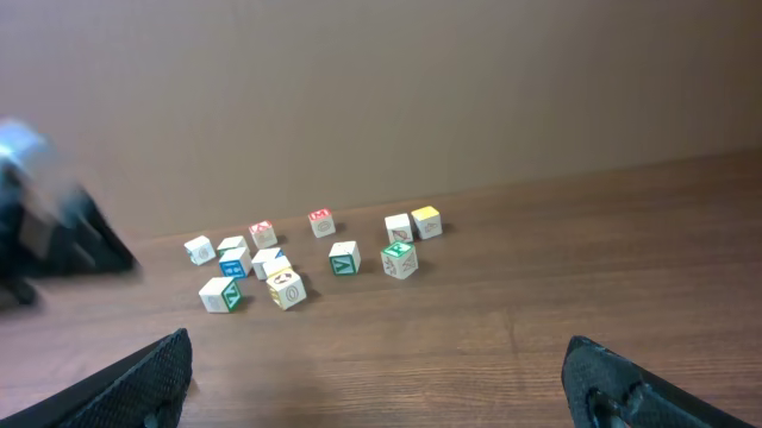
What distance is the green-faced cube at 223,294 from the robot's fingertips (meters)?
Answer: 0.389 meters, roughly.
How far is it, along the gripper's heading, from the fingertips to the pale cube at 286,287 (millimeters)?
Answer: The pale cube at 286,287: 275 millimeters.
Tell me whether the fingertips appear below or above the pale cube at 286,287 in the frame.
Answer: In the frame, the fingertips are below the pale cube at 286,287.
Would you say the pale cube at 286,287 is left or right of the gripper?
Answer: Left, that's it.
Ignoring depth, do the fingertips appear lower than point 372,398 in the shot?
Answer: No.
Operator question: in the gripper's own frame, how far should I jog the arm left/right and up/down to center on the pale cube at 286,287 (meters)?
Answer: It's 0.101 meters left and 0.176 meters down in the gripper's frame.
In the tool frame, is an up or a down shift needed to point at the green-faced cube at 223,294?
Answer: You'd move down.
